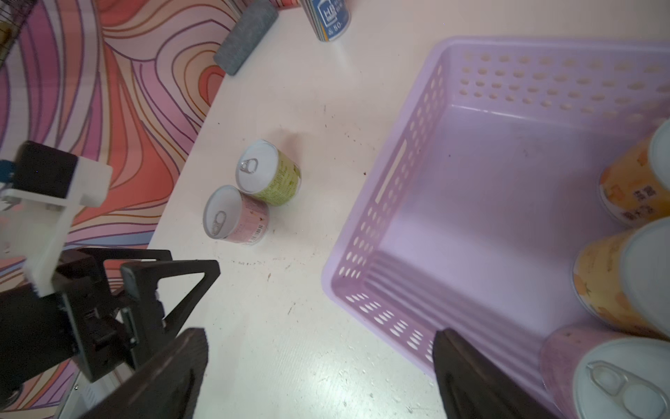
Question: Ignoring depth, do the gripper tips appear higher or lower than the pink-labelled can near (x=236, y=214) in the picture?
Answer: The gripper tips are lower in the picture.

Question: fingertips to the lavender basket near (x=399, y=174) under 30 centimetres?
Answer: Yes.

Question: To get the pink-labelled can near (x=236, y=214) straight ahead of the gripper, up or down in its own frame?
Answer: Go down.

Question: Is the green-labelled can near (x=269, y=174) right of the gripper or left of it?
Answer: Left, judging by the image.

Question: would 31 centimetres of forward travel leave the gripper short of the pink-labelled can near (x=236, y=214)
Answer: No.

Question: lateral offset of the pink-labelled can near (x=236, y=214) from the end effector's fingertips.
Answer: 12.4 centimetres left or so.

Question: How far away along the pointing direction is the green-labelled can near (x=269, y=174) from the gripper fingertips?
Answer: Close to 23.9 centimetres.

